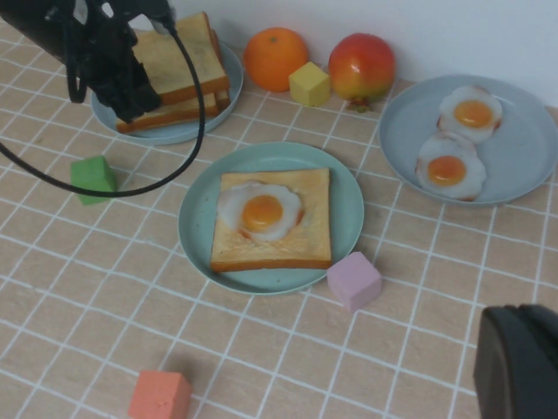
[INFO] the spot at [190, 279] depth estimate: 519mm.
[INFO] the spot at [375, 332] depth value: 462mm.
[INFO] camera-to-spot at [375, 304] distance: 478mm.
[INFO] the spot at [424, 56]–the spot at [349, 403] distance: 404mm.
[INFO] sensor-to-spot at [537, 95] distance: 596mm.
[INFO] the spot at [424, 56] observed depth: 617mm.
